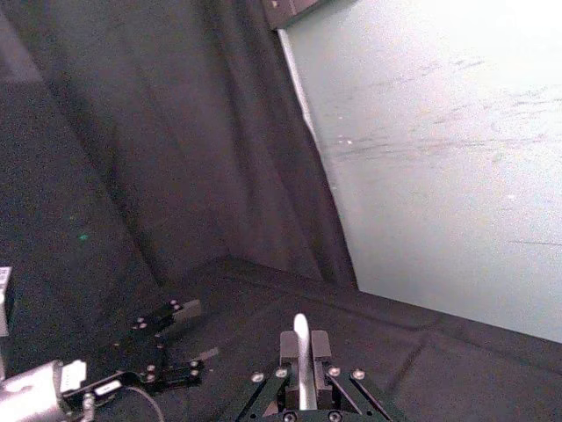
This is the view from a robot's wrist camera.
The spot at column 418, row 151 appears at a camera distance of 27.6 in.
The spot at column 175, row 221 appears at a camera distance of 32.8 in.
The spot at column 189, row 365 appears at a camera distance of 13.4 in.
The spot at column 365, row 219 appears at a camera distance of 34.5 in.
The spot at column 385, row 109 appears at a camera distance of 28.1 in.
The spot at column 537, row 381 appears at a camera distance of 12.6 in.
